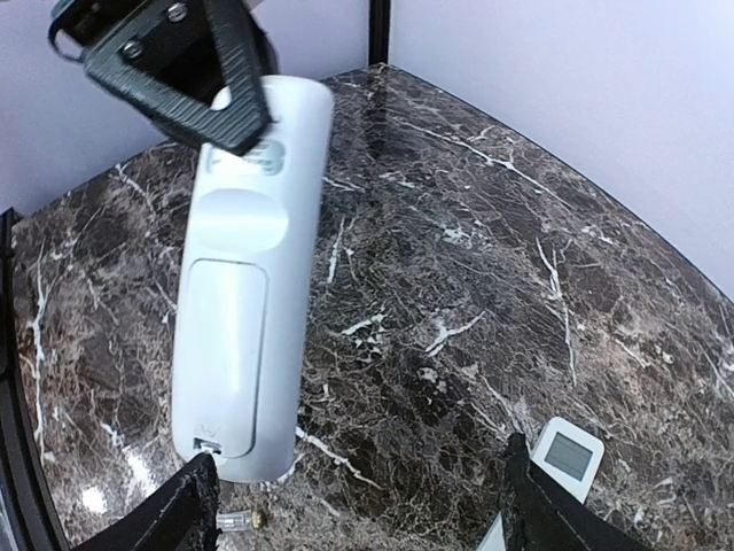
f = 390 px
(1) does the point at (297, 512) exceed 7.2 in in distance from the camera
(yes/no)
Solution: Yes.
(2) Assess if the point at (99, 52) is at a larger distance from the camera than the point at (317, 481). (yes/no)
Solution: No.
(3) Give me the depth of the point at (52, 513). (in inches)
Solution: Roughly 8.4 in.
